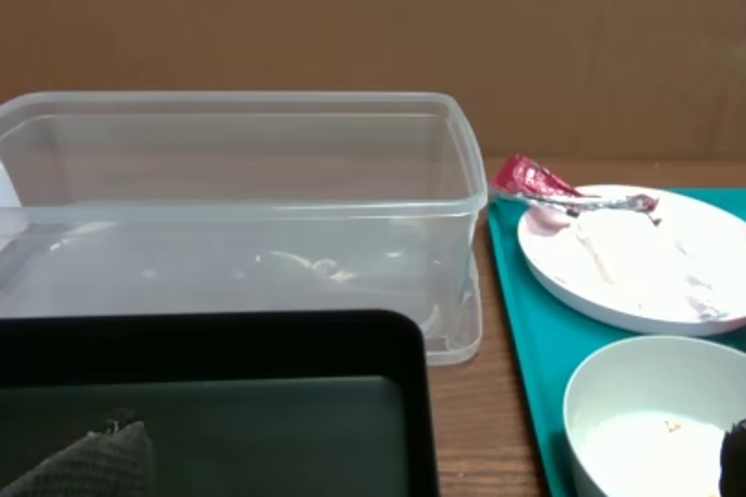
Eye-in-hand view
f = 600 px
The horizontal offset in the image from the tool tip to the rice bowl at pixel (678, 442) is 4.7in right.
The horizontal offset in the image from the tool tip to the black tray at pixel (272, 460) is 3.1in left.
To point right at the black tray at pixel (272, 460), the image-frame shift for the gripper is down.
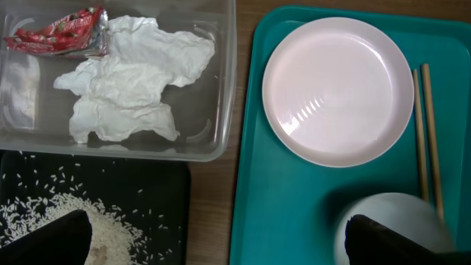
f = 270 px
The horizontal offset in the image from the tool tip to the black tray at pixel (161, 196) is 3.0in left.
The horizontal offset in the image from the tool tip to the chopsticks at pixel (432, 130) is 10.9in right.
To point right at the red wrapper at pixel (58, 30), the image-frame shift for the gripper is up.
